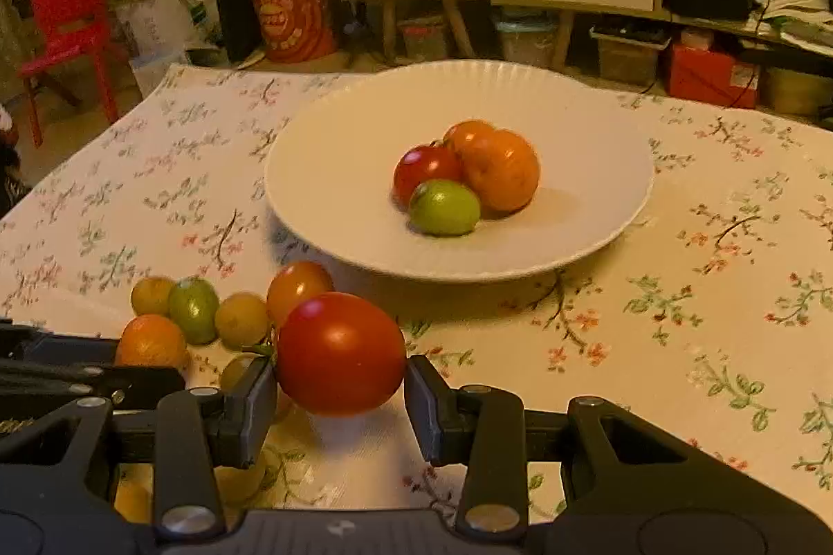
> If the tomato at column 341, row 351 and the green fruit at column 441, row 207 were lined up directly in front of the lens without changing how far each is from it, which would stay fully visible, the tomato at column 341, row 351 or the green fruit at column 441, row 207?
the tomato
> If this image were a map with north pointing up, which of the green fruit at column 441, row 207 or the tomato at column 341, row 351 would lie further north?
the green fruit
